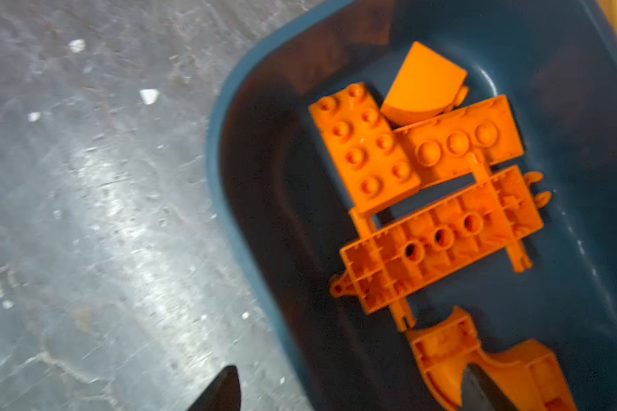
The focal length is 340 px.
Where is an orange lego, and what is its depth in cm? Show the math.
Pixel: (378, 176)
Edge pixels: (338, 93), (393, 203)
Apparent span = sqrt((393 - 338)^2 + (203 - 93)^2) = 123 px
Real span ≈ 6.3 cm
Depth = focal length * real span / apparent span = 340 * 6.3 / 123 = 17.4 cm
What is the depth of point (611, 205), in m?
0.16
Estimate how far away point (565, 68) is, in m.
0.15
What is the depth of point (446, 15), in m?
0.16
